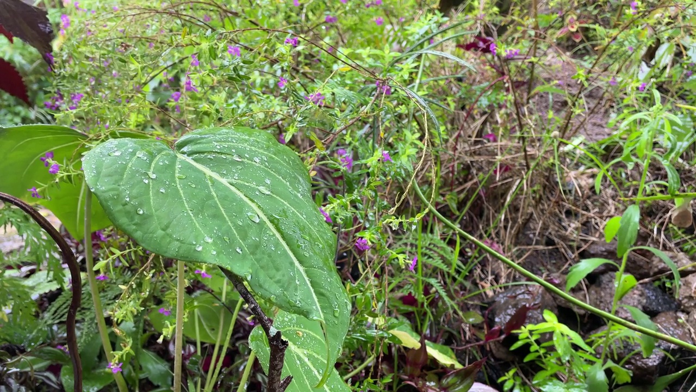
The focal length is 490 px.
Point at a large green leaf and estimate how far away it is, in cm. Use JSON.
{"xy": [229, 215], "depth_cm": 31.0}
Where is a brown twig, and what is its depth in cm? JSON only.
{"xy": [270, 334], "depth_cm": 31.8}
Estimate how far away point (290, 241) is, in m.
0.308
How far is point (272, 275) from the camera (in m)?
0.288
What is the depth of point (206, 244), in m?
0.288
